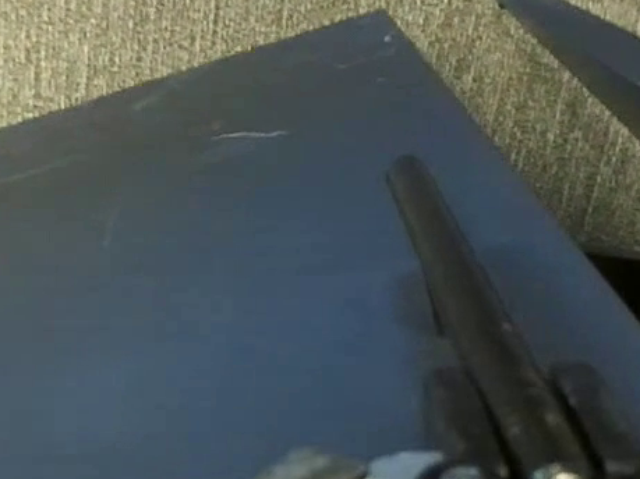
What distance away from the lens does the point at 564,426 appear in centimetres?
14.2

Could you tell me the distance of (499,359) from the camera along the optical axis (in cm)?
16.0

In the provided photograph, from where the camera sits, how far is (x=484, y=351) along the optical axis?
0.16 meters

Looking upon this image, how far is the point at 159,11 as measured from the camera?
83.7 cm

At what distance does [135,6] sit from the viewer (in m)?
0.84

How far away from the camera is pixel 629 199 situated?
0.89m

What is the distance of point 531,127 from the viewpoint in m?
0.87

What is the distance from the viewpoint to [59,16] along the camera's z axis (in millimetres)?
839

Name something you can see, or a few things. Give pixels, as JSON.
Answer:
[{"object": "black bar handle", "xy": [462, 275]}, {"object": "door", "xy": [148, 291]}]

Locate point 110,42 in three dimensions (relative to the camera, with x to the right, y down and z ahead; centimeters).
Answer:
(-16.7, -15.7, 84.5)
